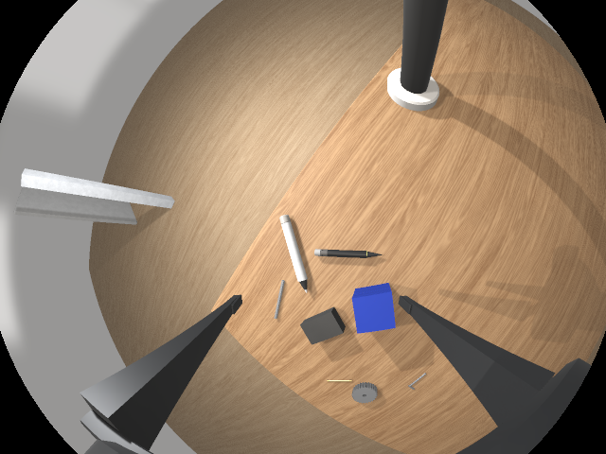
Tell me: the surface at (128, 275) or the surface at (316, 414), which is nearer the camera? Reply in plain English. Weighing the surface at (128, 275) against the surface at (316, 414) for camera distance, the nearer is the surface at (316, 414).
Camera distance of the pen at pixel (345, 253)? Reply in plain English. The z-distance from the camera to the pen at pixel (345, 253) is 10.4in.
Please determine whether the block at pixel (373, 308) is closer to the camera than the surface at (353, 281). Yep
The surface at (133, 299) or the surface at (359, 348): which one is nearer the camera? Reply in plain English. Of the surface at (359, 348) and the surface at (133, 299), the one nearer the lens is the surface at (359, 348).
